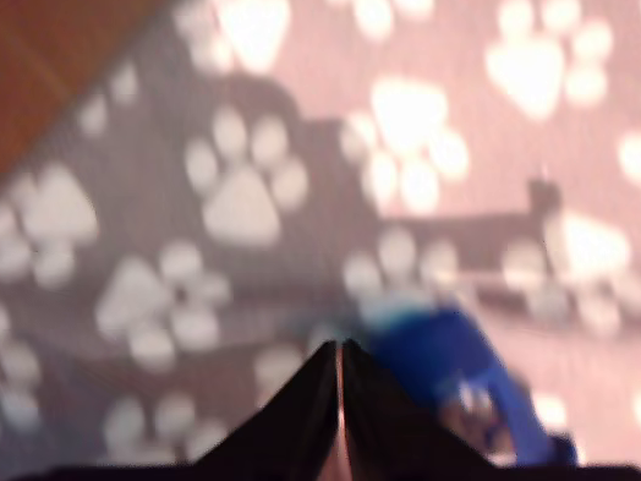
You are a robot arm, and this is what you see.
Question: Where along the depth axis is the blurred capsule at (459, 366), counting from the camera?
1. 13 centimeters
2. 24 centimeters
Answer: 1.

Question: Looking at this photo, what's the depth of the surface at (240, 143)?
1. 10 centimeters
2. 15 centimeters
Answer: 2.

Question: Ranking the surface at (267, 459) and the surface at (576, 318) by distance from the camera, which comes out farther?
1. the surface at (576, 318)
2. the surface at (267, 459)
Answer: 1.

Question: Please give distance of the blurred capsule at (459, 366) from the surface at (416, 85).
1. 16 centimeters
2. 7 centimeters
Answer: 2.

Question: Is the surface at (166, 1) more distant from the camera than 30 centimeters?
1. Yes
2. No
Answer: 2.

Question: What's the camera's distance to the surface at (416, 85)?
1. 6 centimeters
2. 23 centimeters
3. 9 centimeters
4. 14 centimeters
Answer: 4.

Question: Please report the distance between the lens and the surface at (399, 181).
1. 14 centimeters
2. 24 centimeters
Answer: 1.

Question: Please tell me the depth of the surface at (623, 196) as seen from the camera.
1. 29 centimeters
2. 14 centimeters
Answer: 2.

